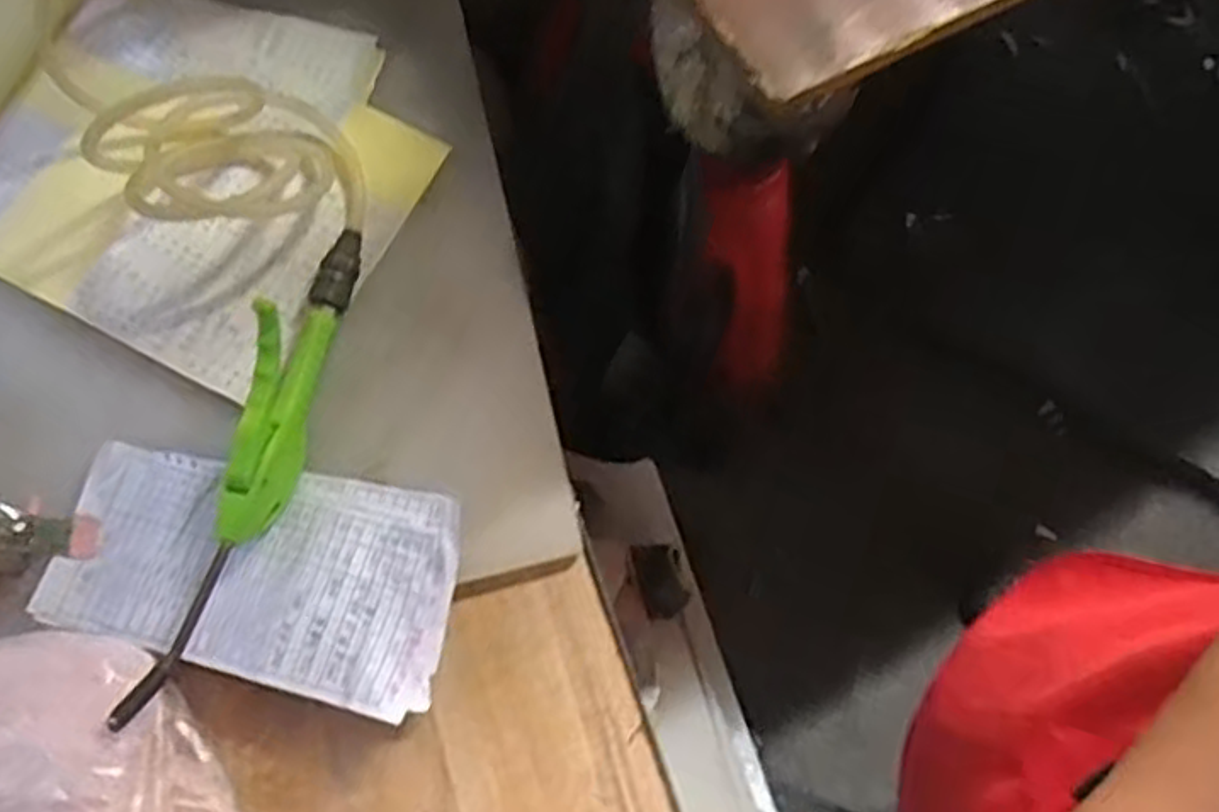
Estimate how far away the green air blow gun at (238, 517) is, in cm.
48.4
